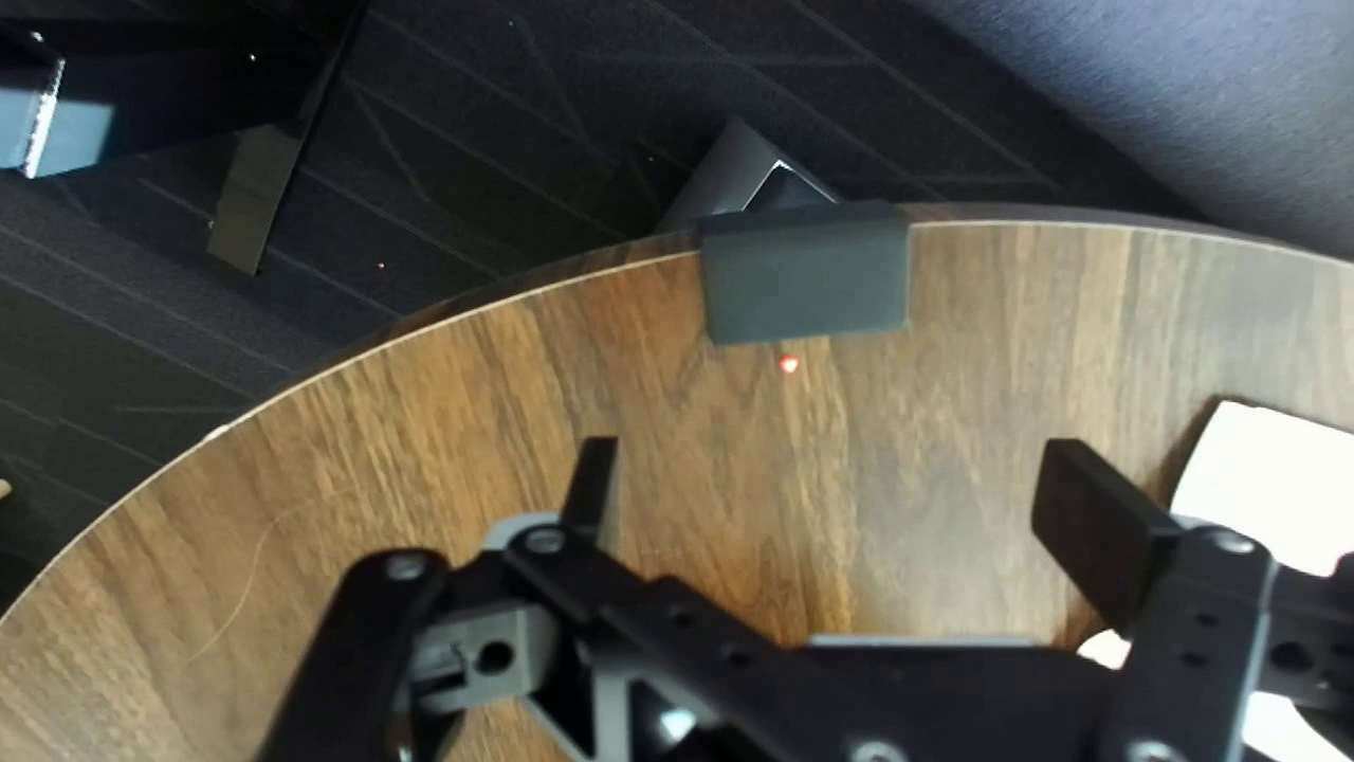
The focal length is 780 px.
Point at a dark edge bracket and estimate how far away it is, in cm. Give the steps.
Position in the image: (801, 266)
Endpoints: (703, 282), (908, 263)
Apparent span = sqrt((908 - 703)**2 + (282 - 263)**2) = 206 px
Real span ~ 5.0 cm
Depth = focal length * real span / apparent span = 780 * 5.0 / 206 = 18.9 cm
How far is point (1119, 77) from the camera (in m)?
0.877
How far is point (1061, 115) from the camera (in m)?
1.158
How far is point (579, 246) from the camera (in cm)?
123.8
